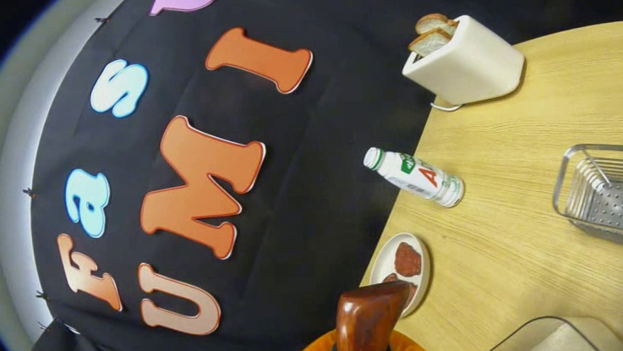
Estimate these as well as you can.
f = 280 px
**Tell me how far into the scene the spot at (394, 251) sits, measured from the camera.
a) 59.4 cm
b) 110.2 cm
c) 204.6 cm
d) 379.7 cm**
a) 59.4 cm

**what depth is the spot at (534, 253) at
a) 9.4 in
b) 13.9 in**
a) 9.4 in

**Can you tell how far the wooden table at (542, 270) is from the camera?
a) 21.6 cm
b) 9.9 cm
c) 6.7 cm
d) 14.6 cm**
a) 21.6 cm

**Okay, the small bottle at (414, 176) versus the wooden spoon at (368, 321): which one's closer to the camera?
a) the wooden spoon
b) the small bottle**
a) the wooden spoon

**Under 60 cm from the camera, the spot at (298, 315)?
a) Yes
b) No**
b) No

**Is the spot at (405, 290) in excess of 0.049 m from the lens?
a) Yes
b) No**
a) Yes

